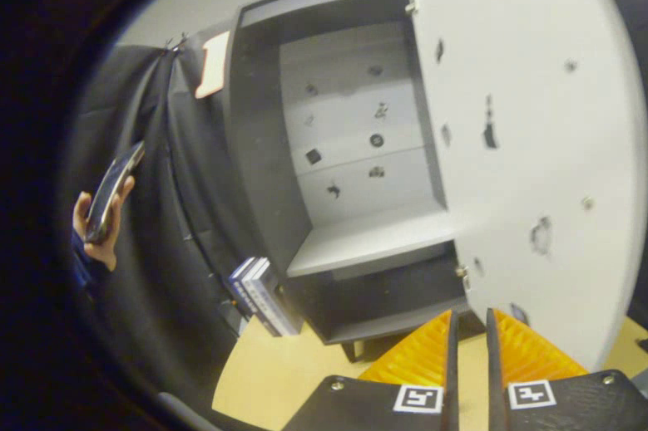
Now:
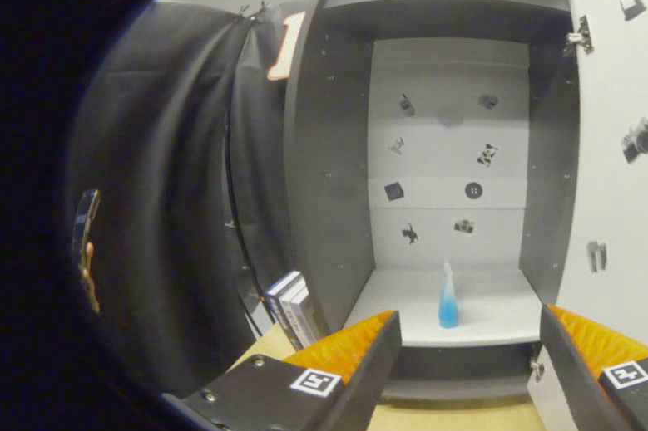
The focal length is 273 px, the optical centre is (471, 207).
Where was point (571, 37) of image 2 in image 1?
[410, 7]
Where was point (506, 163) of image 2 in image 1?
[398, 113]
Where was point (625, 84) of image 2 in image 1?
[435, 24]
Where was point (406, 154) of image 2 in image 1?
[317, 125]
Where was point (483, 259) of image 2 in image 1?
[398, 195]
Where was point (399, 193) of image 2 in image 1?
[318, 157]
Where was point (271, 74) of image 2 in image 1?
[198, 93]
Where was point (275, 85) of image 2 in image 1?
[203, 102]
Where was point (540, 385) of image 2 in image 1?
[471, 291]
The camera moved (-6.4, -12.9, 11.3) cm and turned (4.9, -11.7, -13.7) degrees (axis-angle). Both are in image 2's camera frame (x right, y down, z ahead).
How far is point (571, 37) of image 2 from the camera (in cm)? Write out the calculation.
In image 1: (410, 7)
Lens distortion: too large to triangulate
Depth by eye ≈ 26.0 cm
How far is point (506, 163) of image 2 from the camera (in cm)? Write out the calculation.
In image 1: (398, 113)
Lens distortion: too large to triangulate
Depth by eye ≈ 58.1 cm
